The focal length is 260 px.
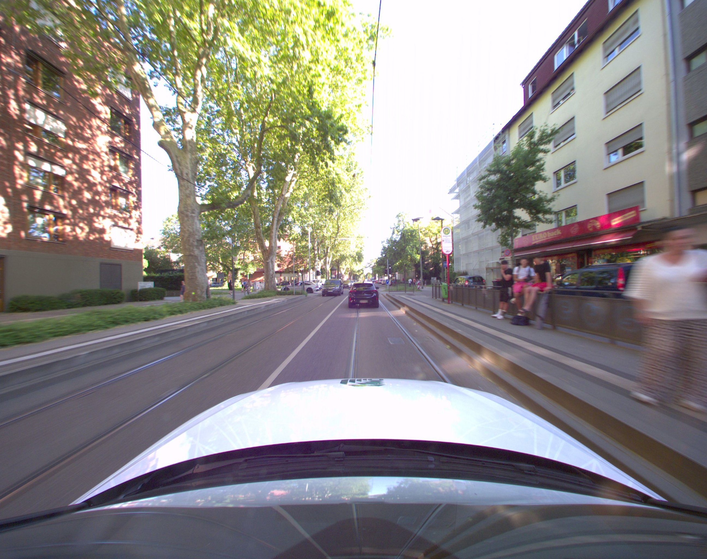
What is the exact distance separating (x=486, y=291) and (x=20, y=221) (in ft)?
80.5

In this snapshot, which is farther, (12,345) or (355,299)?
(355,299)

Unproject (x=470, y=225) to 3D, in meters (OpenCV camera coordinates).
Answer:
(12.90, -6.02, 30.50)

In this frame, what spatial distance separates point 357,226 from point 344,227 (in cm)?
265

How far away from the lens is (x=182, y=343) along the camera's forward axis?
21.8ft

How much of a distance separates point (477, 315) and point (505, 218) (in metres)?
11.8

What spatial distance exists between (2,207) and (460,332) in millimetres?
23412

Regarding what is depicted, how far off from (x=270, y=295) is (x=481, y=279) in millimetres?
17008

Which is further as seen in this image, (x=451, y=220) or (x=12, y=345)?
(x=451, y=220)

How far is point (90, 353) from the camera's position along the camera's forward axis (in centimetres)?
483

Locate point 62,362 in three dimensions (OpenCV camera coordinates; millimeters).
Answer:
(-4900, 1376, 4381)

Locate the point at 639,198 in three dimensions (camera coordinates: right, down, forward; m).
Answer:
(13.99, -3.91, 13.18)

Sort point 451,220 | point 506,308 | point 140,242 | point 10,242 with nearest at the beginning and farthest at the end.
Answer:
point 506,308 < point 10,242 < point 140,242 < point 451,220

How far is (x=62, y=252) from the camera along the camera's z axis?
55.9ft

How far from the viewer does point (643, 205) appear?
13.0 meters

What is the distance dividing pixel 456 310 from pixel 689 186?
11180mm

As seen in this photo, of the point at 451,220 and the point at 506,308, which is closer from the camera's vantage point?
the point at 506,308

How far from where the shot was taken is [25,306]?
13.9 metres

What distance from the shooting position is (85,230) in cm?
1850

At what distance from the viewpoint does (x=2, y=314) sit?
1343cm

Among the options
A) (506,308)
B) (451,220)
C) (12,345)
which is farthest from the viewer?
(451,220)

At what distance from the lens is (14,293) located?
14.6m

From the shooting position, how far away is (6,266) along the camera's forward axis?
566 inches
